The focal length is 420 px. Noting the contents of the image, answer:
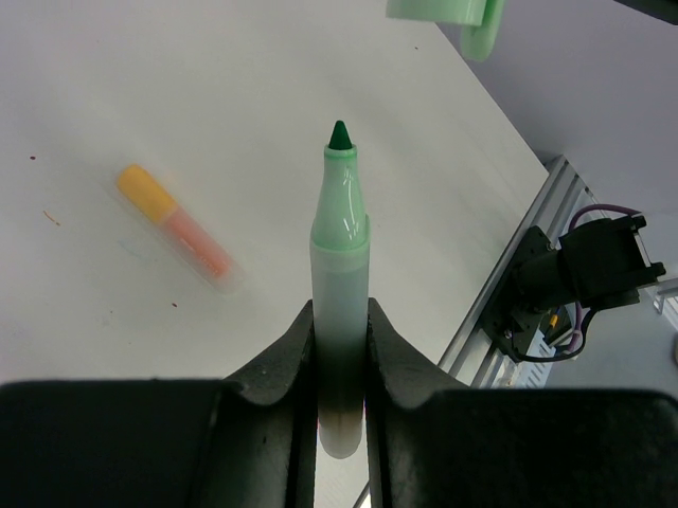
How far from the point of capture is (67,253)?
27.2 centimetres

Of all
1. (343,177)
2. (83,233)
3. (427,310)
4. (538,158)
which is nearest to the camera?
(343,177)

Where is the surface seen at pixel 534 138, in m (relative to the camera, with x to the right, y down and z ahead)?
(0.324, -0.201, 0.706)

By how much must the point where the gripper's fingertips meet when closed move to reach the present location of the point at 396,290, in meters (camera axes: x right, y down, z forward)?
(0.053, 0.016, 0.263)

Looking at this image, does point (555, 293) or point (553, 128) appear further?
point (553, 128)

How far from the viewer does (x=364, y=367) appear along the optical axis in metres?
0.12

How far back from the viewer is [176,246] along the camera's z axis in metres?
0.31

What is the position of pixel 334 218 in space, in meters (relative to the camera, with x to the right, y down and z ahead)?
(-0.002, -0.008, 0.091)

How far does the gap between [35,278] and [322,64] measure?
1.142 feet

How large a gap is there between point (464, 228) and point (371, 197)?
0.14 metres

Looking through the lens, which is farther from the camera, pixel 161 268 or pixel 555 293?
pixel 555 293

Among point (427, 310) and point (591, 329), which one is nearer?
point (427, 310)

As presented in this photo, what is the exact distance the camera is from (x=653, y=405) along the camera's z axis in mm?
33

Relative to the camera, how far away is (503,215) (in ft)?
1.81

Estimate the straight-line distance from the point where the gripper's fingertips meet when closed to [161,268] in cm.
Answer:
20.1

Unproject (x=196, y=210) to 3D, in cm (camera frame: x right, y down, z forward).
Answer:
(-11.7, -3.6, 32.8)

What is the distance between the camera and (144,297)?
0.946 feet

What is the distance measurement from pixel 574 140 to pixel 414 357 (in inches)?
28.16

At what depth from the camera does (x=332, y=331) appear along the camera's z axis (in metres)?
0.10

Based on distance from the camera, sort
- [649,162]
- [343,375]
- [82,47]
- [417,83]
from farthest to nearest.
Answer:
1. [649,162]
2. [417,83]
3. [82,47]
4. [343,375]

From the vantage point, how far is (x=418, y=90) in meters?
0.54

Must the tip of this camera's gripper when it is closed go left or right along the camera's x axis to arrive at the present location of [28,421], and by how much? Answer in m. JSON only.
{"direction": "left", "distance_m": 0.024}

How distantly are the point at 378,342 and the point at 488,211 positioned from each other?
47.6 centimetres

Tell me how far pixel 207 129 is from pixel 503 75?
1.732 feet

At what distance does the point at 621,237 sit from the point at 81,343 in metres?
0.46

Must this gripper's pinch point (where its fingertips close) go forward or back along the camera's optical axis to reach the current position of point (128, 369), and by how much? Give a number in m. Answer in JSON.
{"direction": "forward", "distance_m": 0.120}

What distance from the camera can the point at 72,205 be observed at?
28.2cm
